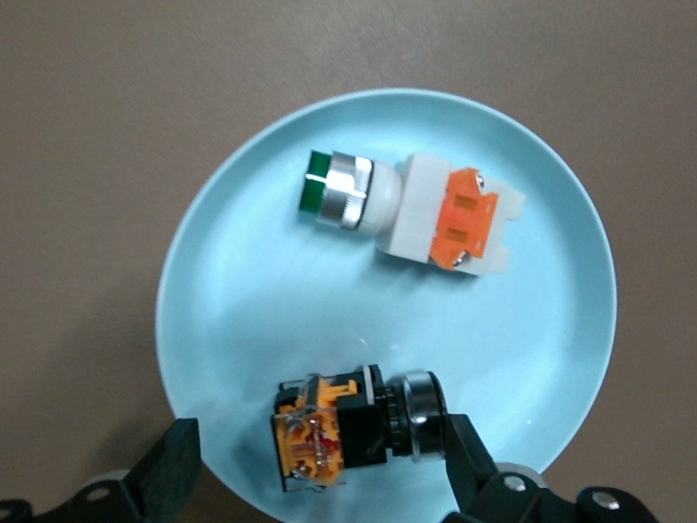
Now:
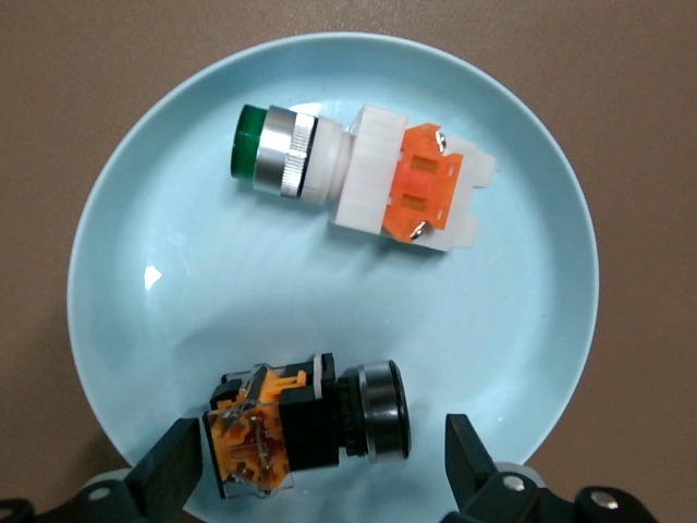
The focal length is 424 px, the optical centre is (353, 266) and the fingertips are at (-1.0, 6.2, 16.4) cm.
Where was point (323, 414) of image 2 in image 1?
[374, 418]
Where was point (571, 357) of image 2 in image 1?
[591, 370]
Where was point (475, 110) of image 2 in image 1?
[506, 152]
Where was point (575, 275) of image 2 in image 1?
[595, 297]
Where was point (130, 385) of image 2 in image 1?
[201, 390]
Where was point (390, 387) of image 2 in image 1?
[432, 395]
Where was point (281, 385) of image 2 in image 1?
[335, 392]
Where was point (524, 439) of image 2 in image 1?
[550, 442]
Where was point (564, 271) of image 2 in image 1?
[585, 293]
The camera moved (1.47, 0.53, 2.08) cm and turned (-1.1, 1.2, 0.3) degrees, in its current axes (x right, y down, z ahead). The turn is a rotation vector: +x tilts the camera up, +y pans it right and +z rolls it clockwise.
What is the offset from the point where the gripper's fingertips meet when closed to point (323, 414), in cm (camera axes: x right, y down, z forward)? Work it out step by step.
Same point in image 1: (374, 418)
Lens distortion: small
With the camera's turn undone = (374, 418) rotated by (1.1, -1.2, -0.3) degrees = (366, 409)
Shift in x = 366 - 323 = 43 px
Pixels from centre = 366 - 353 = 13 px
Depth = (focal length * move right - pixels from centre * move ahead) / shift = (424 * 1.47 - 13 * 2.08) / 43 = (623.28 - 27.04) / 43 = 596.24 / 43 = 13.9 cm
Right of the camera = (x - centre x) * depth / focal length = (323 - 353) * 13.9 / 424 = -1.0 cm
Down from the camera = (y - centre y) * depth / focal length = (414 - 266) * 13.9 / 424 = 4.9 cm
From the fingertips = (right, down, depth) - fingertips = (-1.0, 4.9, 13.9) - (-1.0, 6.2, 16.4) = (0.0, -1.3, -2.5) cm
Between the fingers? maybe
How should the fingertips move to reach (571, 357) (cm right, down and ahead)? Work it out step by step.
Same point in image 1: (591, 370)
Lens distortion: small
With the camera's turn undone = (591, 370) rotated by (1.1, -1.2, -0.3) degrees = (579, 359)
Shift in x = 579 - 571 = 8 px, too small to triangulate
Depth by eye ~ 16.5 cm
Right of the camera = (x - centre x) * depth / focal length = (571 - 353) * 16.5 / 424 = 8.5 cm
Down from the camera = (y - centre y) * depth / focal length = (357 - 266) * 16.5 / 424 = 3.5 cm
From the fingertips = (right, down, depth) - fingertips = (8.5, 3.5, 16.5) - (-1.0, 6.2, 16.4) = (9.5, -2.7, 0.1) cm
Between the fingers? no
